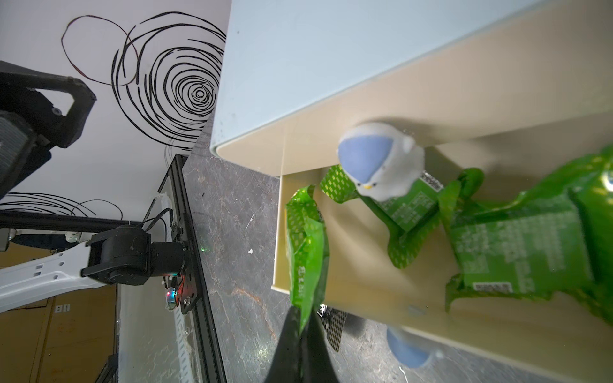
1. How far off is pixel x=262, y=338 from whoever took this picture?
The range from the camera to pixel x=262, y=338 is 28.4 cm.
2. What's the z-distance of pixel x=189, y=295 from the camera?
The estimated depth of pixel x=189, y=295 from the camera is 40.9 cm.
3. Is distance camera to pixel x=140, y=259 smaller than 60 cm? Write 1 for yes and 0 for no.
1
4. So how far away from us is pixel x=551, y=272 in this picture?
Pixel x=551, y=272 lies at roughly 8.7 cm from the camera.
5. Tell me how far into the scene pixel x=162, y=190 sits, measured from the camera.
As far as I can tell, pixel x=162, y=190 is 66.1 cm from the camera.
